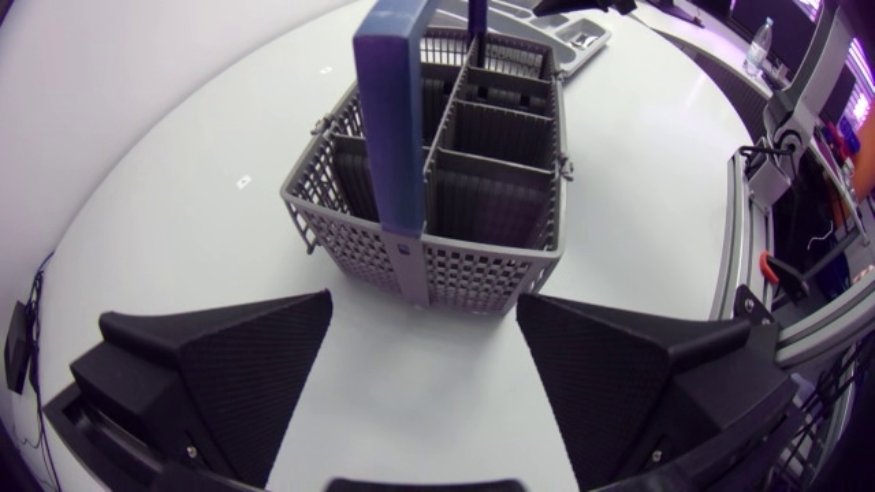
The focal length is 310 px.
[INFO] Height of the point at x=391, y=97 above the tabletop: 7 inches
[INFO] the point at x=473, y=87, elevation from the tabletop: 4 inches
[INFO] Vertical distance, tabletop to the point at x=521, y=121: 4 inches
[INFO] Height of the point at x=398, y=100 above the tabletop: 7 inches
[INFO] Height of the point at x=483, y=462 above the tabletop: 0 inches
